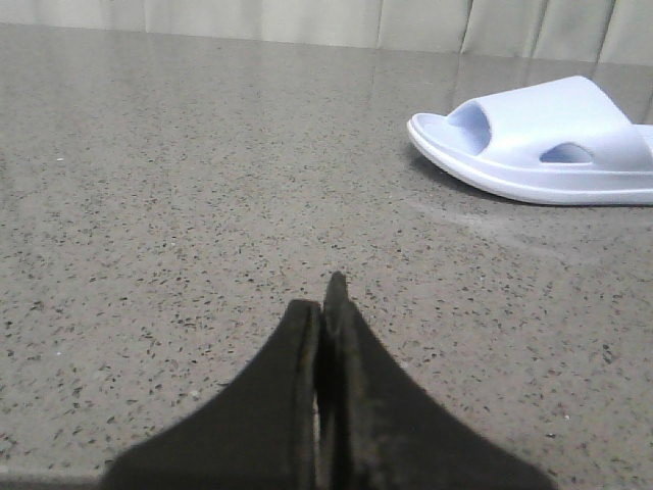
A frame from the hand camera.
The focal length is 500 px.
Which object lies further away from the lens, pixel (541, 193) or pixel (138, 266)? Pixel (541, 193).
What's the depth of pixel (32, 270) in this frame? 228 millimeters.
Need depth of pixel (28, 278) from the camera. 223 millimeters.
Say the depth of pixel (307, 167). 342 millimeters.
From pixel (138, 266), how far is pixel (541, 193)? 234 millimeters.
